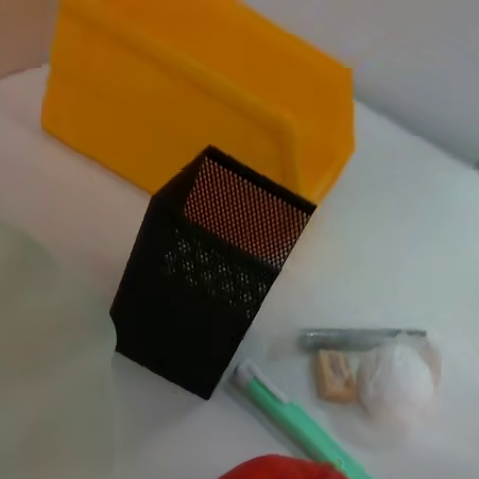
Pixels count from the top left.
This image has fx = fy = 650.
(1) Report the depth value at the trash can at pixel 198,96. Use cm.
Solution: 42.1 centimetres.
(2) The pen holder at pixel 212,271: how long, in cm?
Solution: 12.6 centimetres.
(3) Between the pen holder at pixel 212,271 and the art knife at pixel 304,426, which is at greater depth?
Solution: The art knife.
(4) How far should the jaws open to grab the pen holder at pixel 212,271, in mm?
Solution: 69 millimetres.
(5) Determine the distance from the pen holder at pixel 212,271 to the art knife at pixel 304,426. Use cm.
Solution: 11.6 centimetres.
